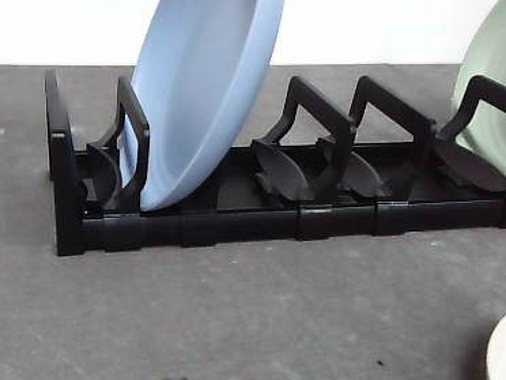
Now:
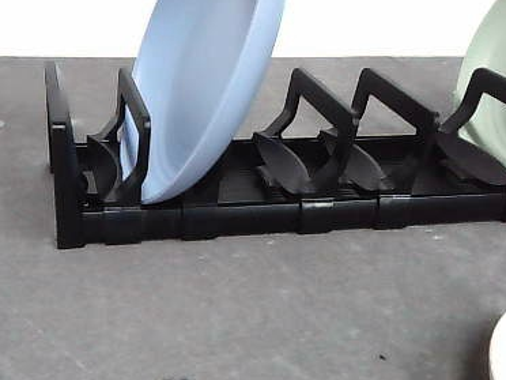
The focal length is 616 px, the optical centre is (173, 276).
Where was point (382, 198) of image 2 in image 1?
[380, 204]
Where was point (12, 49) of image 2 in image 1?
[12, 58]
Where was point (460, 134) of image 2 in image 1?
[457, 141]
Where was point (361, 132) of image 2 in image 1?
[358, 139]
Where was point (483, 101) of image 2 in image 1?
[480, 108]
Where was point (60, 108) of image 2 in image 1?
[60, 116]
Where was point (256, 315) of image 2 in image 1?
[255, 321]
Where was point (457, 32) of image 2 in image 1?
[456, 39]
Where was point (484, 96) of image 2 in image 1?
[481, 103]
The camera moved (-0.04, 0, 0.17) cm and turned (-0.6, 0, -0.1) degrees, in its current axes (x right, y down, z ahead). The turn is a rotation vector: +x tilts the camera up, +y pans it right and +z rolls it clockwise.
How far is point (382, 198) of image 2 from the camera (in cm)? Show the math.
Same point in image 1: (380, 204)
Lens distortion: small
With the camera's turn undone = (380, 204) rotated by (0.6, 0, 0.1) degrees = (380, 198)
Parallax in x = 380 - 382 = -2 px, too small to triangulate
Depth ~ 41.4 cm
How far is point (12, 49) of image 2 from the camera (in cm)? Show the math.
Same point in image 1: (12, 58)
Lens distortion: small
With the camera's turn undone = (12, 58) rotated by (0.6, 0, 0.1) degrees = (12, 50)
Parallax in y = 50 - 49 = 1 px, too small to triangulate
Depth ~ 69.1 cm
